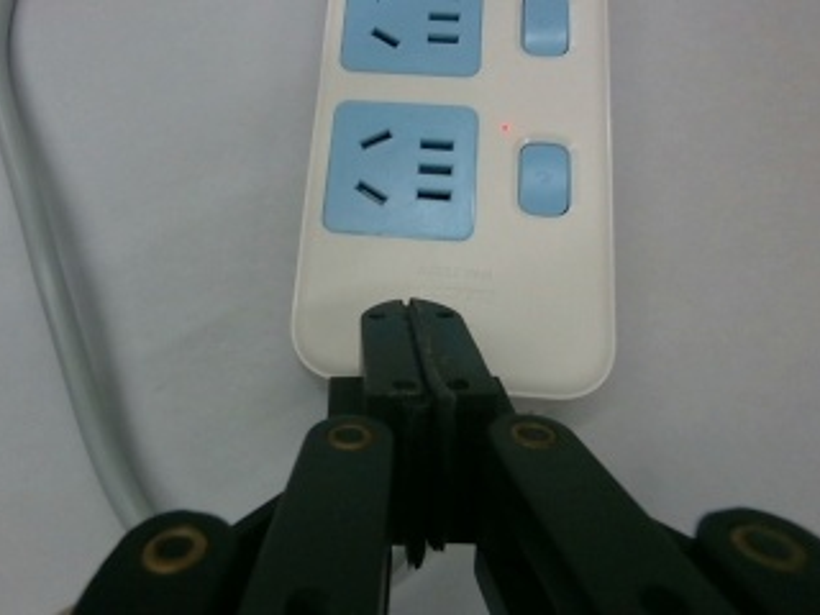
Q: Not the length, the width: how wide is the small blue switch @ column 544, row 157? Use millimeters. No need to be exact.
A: around 11 millimetres
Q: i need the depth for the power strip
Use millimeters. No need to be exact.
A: around 127 millimetres
